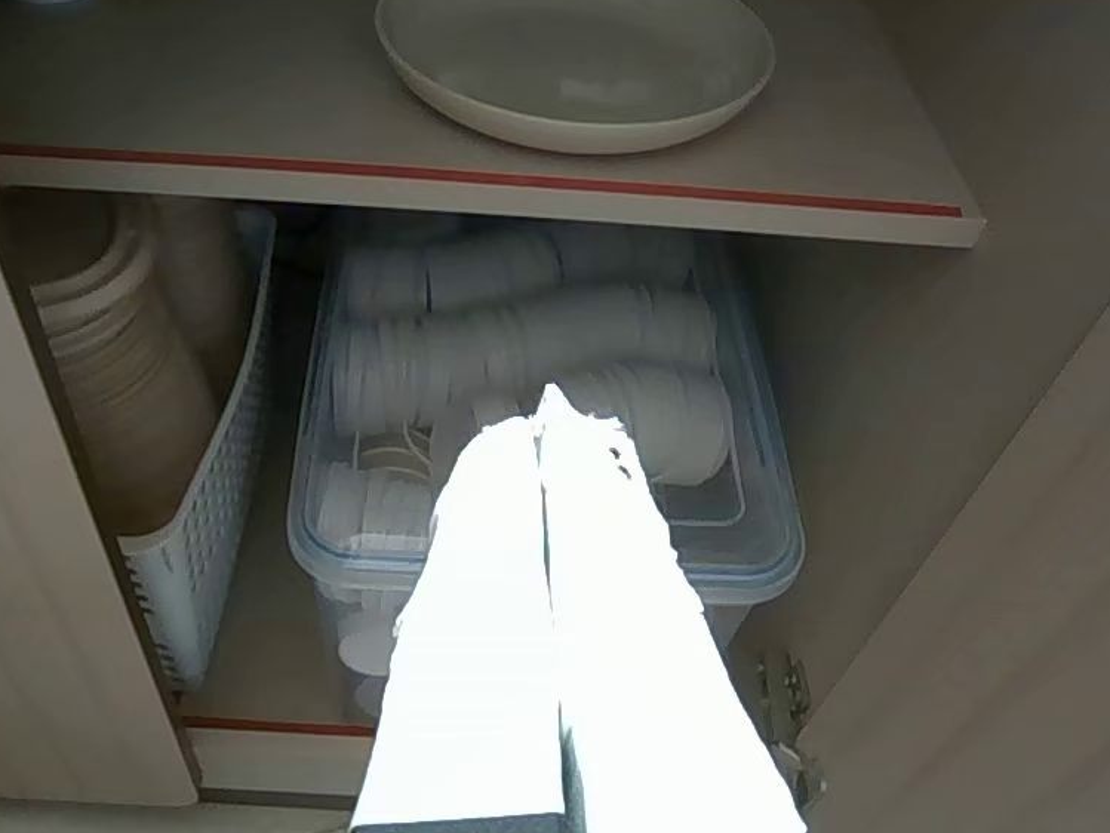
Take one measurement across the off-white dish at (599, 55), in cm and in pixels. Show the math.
True size ≈ 19.7 cm
Endpoints: (387, 55), (774, 55)
Size in pixels = 774 - 387 = 387 px
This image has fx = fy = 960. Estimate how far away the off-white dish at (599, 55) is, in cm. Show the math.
Distance = focal length * true size / size in pixels = 960 * 19.7 / 387 = 48.9 cm
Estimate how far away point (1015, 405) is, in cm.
40.4
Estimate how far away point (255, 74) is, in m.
0.48
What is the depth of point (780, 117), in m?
0.48
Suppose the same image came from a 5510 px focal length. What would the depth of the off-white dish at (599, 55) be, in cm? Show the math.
Distance = focal length * true size / size in pixels = 5510 * 19.7 / 387 = 280.5 cm
